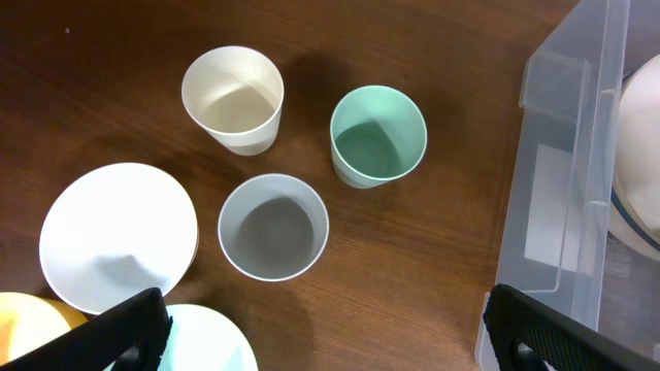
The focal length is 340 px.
**Question:** left or right of the jaws: the white bowl at (118,237)
[A] right [B] left
**Answer:** [B] left

**Question:** How far from the tips of my gripper is the grey cup at (274,227)?
[A] 23.0 cm [B] 13.6 cm
**Answer:** [A] 23.0 cm

**Question:** How far must I translate sideways so my jaws align with the mint cup at (378,136)?
[A] left: 4.8 cm [B] right: 4.8 cm
**Answer:** [B] right: 4.8 cm

**Question:** Would a move to the left bring the gripper in line with the yellow bowl at (25,325)?
[A] No [B] Yes
**Answer:** [B] Yes

**Question:** I want to know the distance between the gripper fingertips and the pale mint bowl at (206,345).
[A] 25.1 cm [B] 38.9 cm
**Answer:** [A] 25.1 cm

**Question:** distance left right from fingers to the cream cup at (232,98)?
[A] left: 9.4 cm [B] right: 9.4 cm
**Answer:** [A] left: 9.4 cm

**Question:** Would moving the gripper 8 cm in its pointing direction leave it still before the yellow bowl at (25,325)?
[A] No [B] Yes
**Answer:** [B] Yes

**Question:** find the forward offset of the mint cup at (378,136) from the fingertips along the gripper's axis
[A] 14.6 cm [B] 25.4 cm
**Answer:** [B] 25.4 cm

